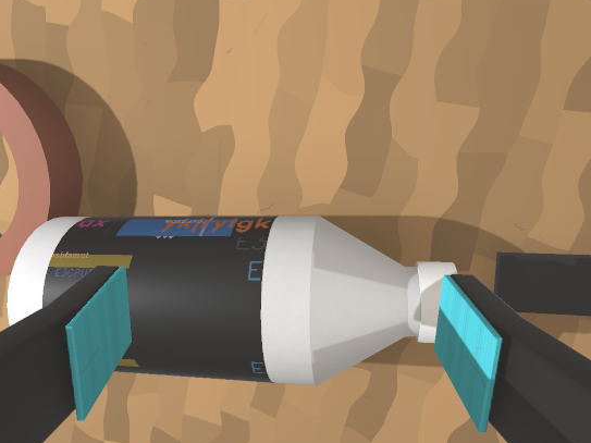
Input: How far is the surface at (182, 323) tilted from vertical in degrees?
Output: 84
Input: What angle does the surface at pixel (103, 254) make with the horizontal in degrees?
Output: 47
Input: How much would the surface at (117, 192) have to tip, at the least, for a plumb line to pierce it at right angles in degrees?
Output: 0
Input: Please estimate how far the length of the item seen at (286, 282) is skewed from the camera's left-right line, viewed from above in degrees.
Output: 2
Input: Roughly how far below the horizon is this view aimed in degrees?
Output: 74
